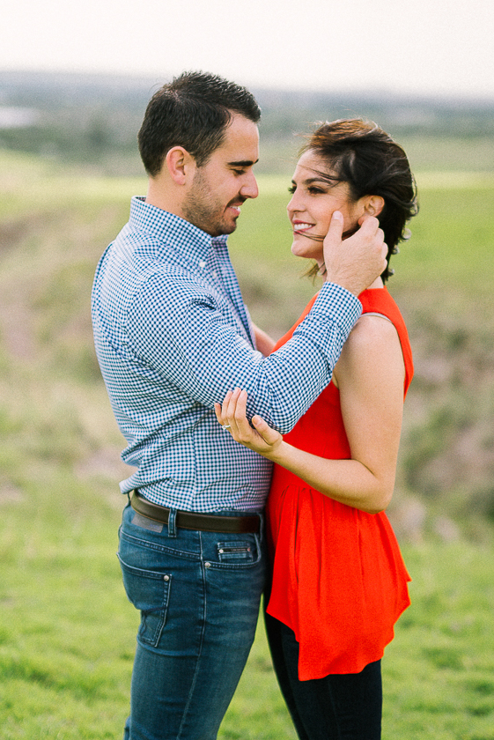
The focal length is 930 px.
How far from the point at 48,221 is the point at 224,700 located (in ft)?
132

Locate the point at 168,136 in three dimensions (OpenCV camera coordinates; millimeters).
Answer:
(-233, -693, 2855)

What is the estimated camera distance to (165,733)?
9.38 ft

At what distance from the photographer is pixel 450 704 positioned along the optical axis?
17.4ft

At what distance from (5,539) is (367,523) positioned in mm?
5399

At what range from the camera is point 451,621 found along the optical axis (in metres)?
6.47

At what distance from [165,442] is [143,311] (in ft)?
1.42

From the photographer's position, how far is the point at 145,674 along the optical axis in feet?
9.39

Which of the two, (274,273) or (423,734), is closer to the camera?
(423,734)

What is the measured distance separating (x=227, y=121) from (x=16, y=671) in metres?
3.82

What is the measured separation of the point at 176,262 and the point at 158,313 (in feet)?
0.80

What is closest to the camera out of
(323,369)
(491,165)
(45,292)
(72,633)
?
(323,369)

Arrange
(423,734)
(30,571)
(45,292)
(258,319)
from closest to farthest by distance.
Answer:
(423,734)
(30,571)
(258,319)
(45,292)

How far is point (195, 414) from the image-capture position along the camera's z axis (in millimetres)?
2773

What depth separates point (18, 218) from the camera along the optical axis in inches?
1658

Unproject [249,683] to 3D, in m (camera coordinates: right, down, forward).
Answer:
(0.02, 1.91, 5.58)

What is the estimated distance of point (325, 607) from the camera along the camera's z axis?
2792 mm

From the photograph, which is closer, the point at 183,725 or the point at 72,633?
the point at 183,725

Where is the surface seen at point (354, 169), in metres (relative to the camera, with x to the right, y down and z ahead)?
(0.33, -0.61, 2.89)

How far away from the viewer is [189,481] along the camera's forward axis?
2805mm

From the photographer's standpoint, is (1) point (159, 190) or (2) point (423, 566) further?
(2) point (423, 566)

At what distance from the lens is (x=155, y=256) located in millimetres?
2776

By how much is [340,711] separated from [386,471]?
771mm
